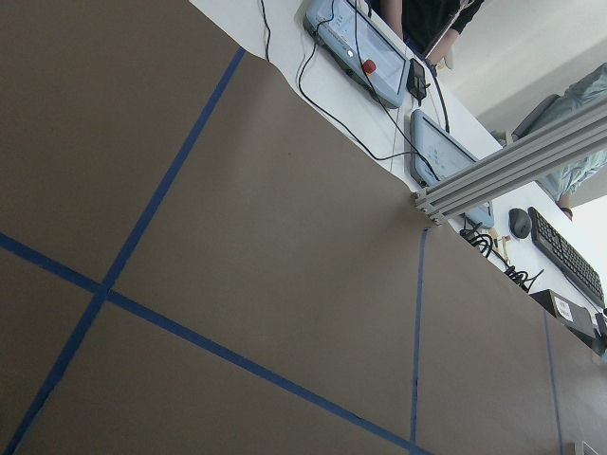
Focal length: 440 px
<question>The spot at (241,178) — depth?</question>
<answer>Estimated at 20.4 in.</answer>
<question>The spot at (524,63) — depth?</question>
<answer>Estimated at 98.3 in.</answer>
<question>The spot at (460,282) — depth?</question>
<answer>Estimated at 29.6 in.</answer>
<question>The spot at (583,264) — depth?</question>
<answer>Estimated at 58.7 in.</answer>
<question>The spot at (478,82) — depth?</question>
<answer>Estimated at 104.1 in.</answer>
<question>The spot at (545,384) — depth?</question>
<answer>Estimated at 32.1 in.</answer>
